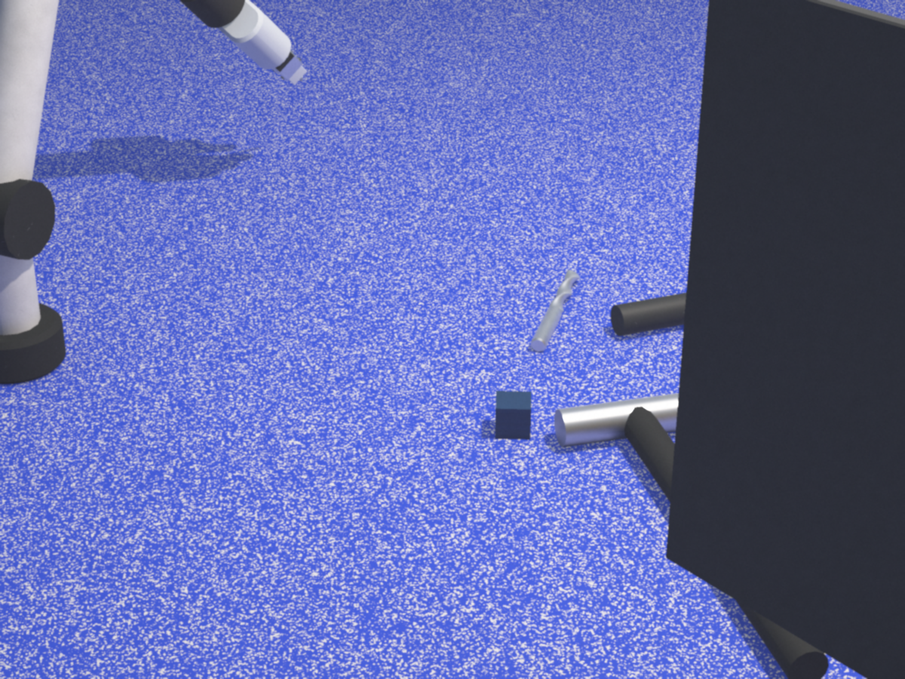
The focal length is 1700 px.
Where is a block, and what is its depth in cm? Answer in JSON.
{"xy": [513, 415], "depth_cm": 118.4}
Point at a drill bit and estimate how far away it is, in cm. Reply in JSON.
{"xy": [553, 313], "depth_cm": 133.6}
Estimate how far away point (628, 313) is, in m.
1.314
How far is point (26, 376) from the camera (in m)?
1.256
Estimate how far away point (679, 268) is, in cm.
143.5
